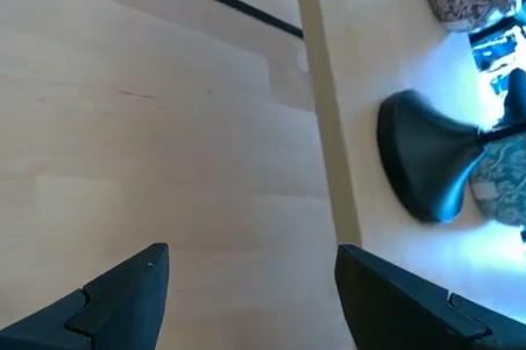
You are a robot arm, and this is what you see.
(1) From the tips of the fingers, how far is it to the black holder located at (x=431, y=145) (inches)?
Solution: 4.4in
